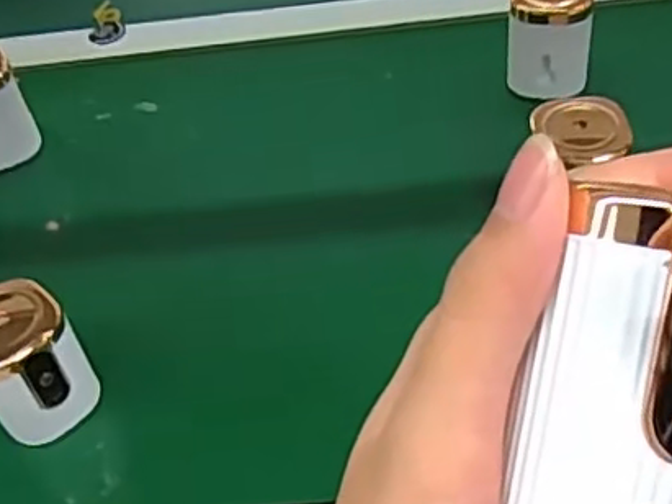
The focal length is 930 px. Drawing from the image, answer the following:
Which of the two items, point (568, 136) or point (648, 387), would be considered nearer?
point (648, 387)

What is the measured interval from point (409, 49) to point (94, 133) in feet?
0.810

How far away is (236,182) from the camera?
2.447 ft

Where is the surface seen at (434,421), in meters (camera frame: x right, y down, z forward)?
(0.019, 0.033, 0.181)

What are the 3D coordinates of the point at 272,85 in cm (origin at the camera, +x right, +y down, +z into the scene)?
(-4.9, -12.8, 71.6)

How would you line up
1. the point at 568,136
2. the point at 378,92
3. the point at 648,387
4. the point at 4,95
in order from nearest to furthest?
the point at 648,387 → the point at 568,136 → the point at 4,95 → the point at 378,92

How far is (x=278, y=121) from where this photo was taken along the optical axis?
0.729m

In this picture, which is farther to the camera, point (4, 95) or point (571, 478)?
point (4, 95)

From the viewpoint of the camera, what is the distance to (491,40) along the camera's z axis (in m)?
0.664

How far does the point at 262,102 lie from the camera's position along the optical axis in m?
0.722

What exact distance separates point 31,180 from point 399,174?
0.285m

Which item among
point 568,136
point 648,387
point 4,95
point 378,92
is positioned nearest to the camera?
point 648,387

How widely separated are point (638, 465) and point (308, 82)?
570 millimetres

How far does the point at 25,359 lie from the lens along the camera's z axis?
0.469 metres

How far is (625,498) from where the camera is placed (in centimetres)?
17.6

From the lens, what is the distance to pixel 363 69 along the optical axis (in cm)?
70.3

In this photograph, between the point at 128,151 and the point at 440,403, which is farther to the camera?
the point at 128,151

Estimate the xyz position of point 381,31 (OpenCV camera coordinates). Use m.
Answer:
(0.034, -0.162, 0.687)

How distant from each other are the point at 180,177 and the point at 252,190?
0.058m

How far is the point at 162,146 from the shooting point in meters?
0.725

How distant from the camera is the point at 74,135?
70.6 cm

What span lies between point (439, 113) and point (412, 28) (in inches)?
2.63

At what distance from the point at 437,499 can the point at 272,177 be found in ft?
1.901
